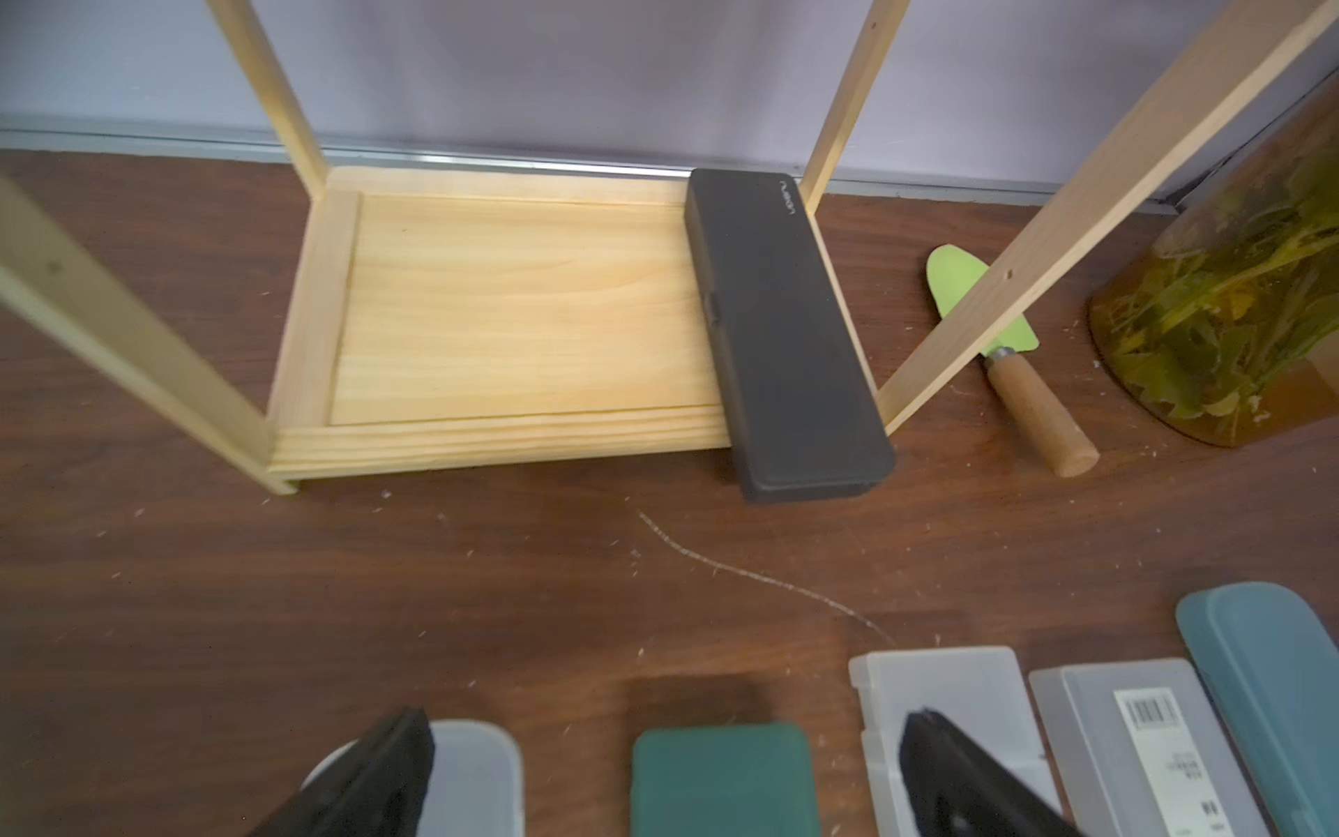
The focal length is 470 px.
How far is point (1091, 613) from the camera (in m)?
0.26
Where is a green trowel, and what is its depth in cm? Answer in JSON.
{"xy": [955, 268], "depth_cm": 34.5}
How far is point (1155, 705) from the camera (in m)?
0.22
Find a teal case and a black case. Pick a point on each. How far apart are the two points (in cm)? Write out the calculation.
Teal case: pixel (718, 780), depth ≈ 17.5 cm
Black case: pixel (811, 446), depth ≈ 21.5 cm
Gap in the image plane ≈ 12.5 cm
Depth gap = 21.5 - 17.5 = 4.0 cm
Distance = sqrt(gap in the image plane^2 + depth gap^2) = sqrt(12.5^2 + 4.0^2) = 13.1 cm
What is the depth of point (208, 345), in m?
0.24
